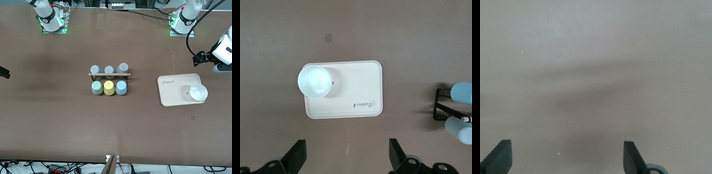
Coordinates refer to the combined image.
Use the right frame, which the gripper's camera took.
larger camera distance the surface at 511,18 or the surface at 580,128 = The surface at 580,128.
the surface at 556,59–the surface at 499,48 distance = 16 centimeters.
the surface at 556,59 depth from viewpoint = 53 centimeters.
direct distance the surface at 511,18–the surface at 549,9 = 10 centimeters.
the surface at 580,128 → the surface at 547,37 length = 28 centimeters.
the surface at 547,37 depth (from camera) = 51 centimeters.
